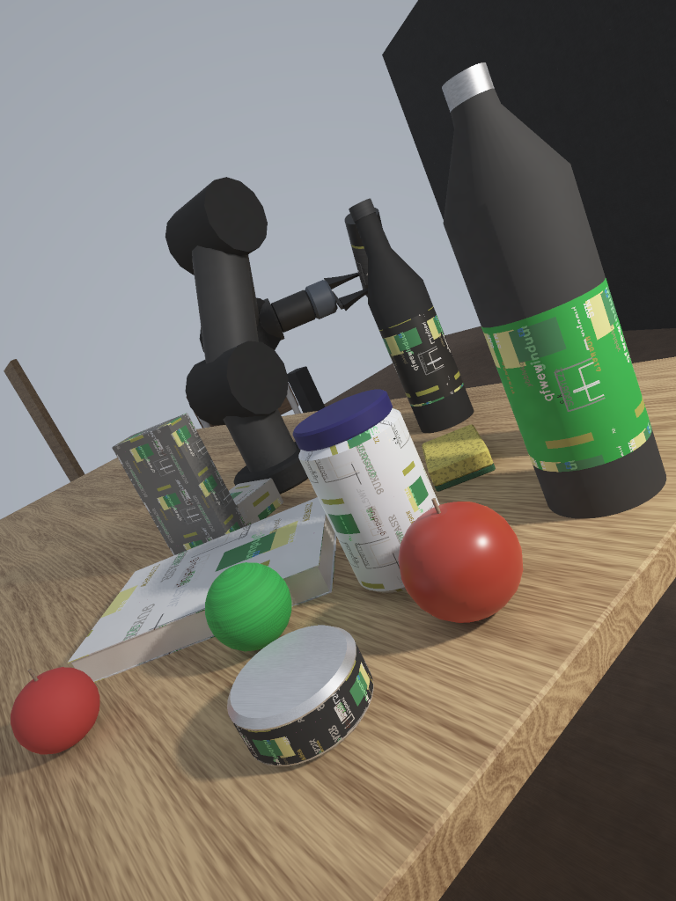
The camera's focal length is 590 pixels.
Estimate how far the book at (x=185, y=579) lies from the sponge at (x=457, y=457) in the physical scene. 29.7 cm
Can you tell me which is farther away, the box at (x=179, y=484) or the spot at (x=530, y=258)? the box at (x=179, y=484)
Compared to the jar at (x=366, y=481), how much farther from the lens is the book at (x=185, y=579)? 17.2 cm
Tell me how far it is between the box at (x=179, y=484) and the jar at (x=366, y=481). 31.6 cm
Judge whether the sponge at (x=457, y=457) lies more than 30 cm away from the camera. yes
